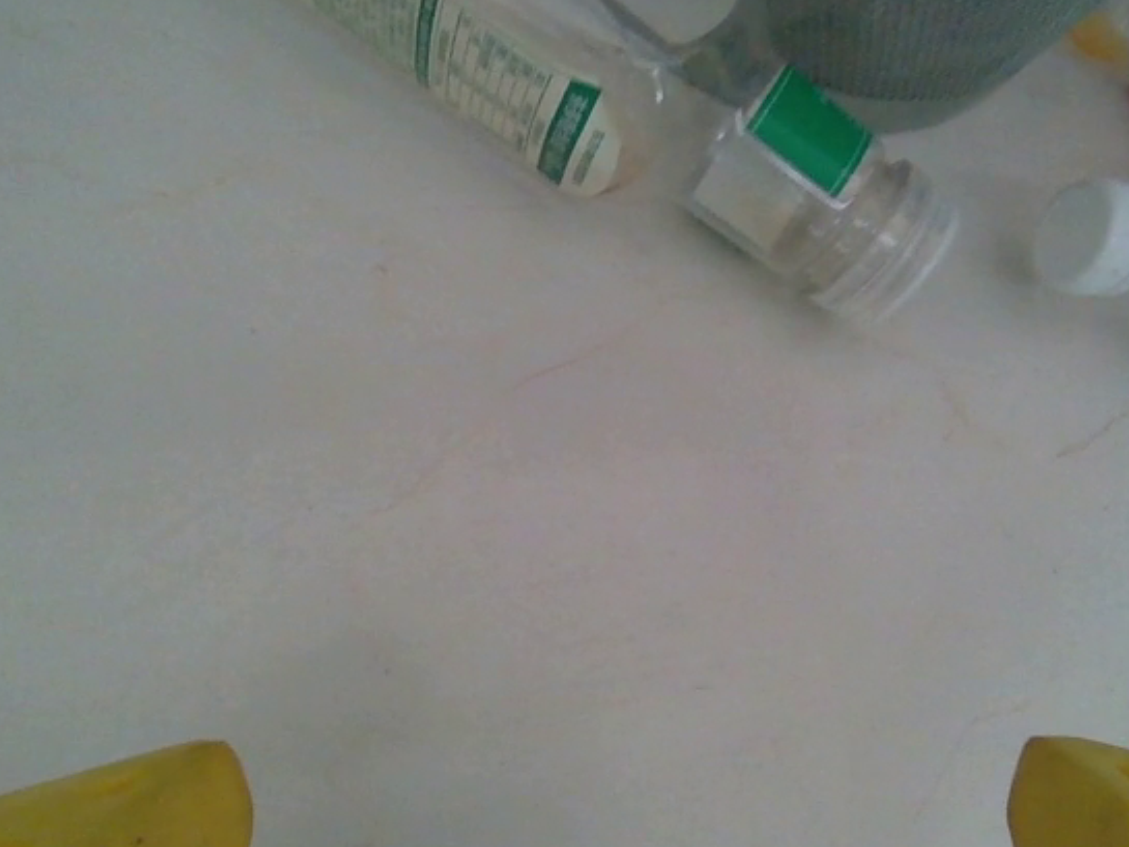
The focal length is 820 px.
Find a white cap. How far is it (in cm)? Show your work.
Location: (1103, 230)
Edge pixels: (1101, 181), (1101, 295)
Size in the image = 295 - 181 = 114 px
True size ≈ 3.1 cm
Distance = focal length × true size / size in the image = 820 × 3.1 / 114 = 22.3 cm
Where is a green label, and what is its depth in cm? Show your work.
Location: (800, 123)
Edge pixels: (765, 96), (857, 167)
Size in the image = √((857 - 765)² + (167 - 96)²) = 116 px
True size ≈ 2.6 cm
Distance = focal length × true size / size in the image = 820 × 2.6 / 116 = 18.4 cm
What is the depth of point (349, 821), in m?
0.171
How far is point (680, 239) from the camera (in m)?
0.228
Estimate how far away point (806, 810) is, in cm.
20.2
